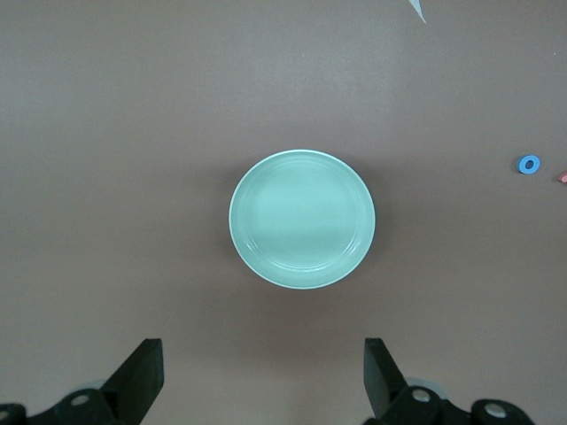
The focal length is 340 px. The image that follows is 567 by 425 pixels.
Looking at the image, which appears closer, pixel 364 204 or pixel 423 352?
pixel 364 204

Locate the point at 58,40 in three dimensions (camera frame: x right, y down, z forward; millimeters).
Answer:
(-298, -230, 445)

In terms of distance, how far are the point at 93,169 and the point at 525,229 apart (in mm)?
613

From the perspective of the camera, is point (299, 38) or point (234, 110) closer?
point (299, 38)

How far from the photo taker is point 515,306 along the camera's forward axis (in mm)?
500

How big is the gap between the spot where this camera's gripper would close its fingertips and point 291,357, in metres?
0.422

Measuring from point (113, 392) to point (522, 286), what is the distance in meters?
0.550

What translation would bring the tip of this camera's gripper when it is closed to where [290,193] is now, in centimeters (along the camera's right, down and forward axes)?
(1.6, -9.4, 31.1)

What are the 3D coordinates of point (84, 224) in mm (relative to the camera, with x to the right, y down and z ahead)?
(-303, 12, 513)

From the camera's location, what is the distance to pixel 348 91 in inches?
17.24

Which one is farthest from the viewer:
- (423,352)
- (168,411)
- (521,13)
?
(168,411)

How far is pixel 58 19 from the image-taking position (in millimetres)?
438

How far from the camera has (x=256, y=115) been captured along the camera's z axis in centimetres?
45.3

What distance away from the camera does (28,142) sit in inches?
19.07

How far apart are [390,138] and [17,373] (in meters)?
0.732

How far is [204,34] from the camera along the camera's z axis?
16.96 inches

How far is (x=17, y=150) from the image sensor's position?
488mm

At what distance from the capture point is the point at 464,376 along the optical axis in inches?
21.18

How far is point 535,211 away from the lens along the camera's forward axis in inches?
18.15

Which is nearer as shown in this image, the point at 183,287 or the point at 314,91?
the point at 314,91

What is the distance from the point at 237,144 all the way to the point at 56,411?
0.396 metres

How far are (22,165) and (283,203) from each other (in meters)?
0.383

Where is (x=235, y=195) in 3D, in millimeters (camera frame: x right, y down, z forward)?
(-68, -28, 459)

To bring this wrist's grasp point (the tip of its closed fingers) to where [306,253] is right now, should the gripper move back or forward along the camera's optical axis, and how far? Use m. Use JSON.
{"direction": "forward", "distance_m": 0.331}

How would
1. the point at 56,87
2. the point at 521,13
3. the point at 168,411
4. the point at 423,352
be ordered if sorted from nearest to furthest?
the point at 521,13 → the point at 56,87 → the point at 423,352 → the point at 168,411

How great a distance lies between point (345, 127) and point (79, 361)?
58.1 centimetres

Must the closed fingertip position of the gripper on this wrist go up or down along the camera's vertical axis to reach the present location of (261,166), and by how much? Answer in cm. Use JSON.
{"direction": "up", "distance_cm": 12.8}
